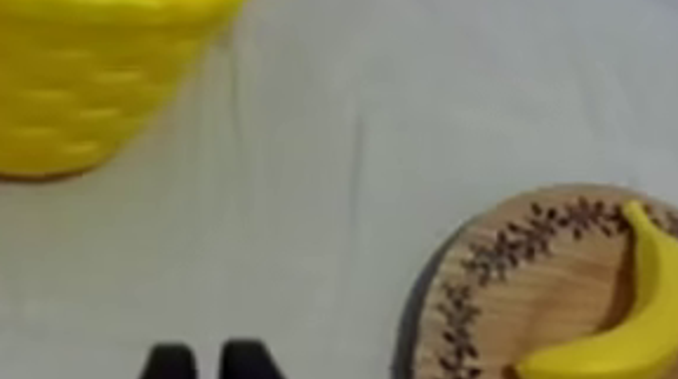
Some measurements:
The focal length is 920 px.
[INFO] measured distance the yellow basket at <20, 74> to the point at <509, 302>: 0.249 m
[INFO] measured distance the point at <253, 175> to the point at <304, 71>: 0.088 m
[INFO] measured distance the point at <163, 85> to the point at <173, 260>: 0.078 m
